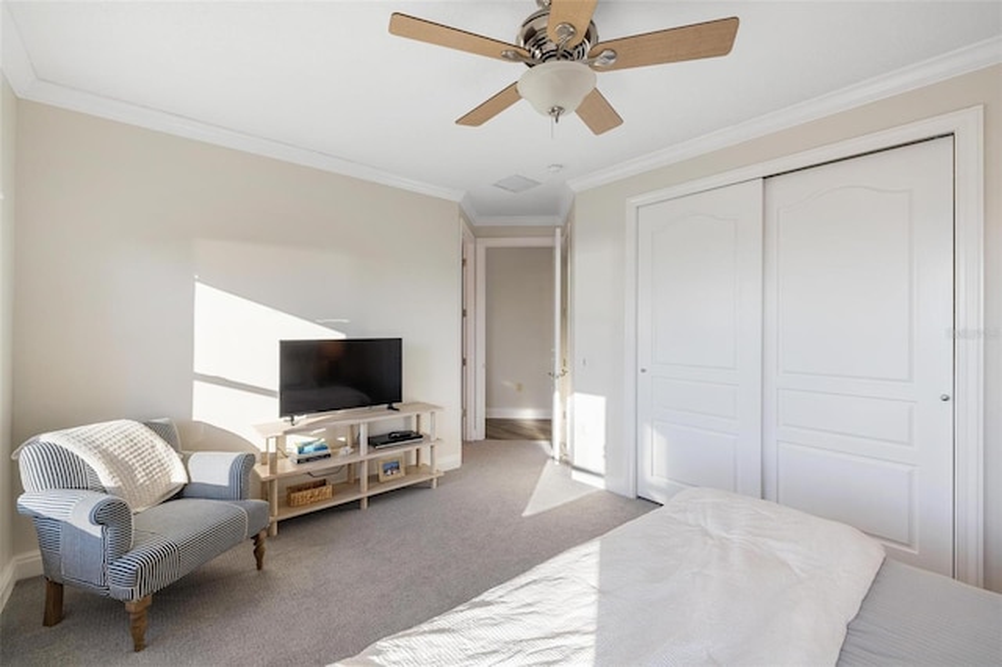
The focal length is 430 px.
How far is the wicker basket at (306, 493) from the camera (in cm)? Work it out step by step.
Edge pixels: (286, 498), (332, 488)
True size ≈ 32.6 cm
Size in the image = √((332 − 286)² + (498 − 488)²) = 47 px
Distance = focal length × true size ÷ size in the image = 430 × 32.6 ÷ 47 = 298.3 cm
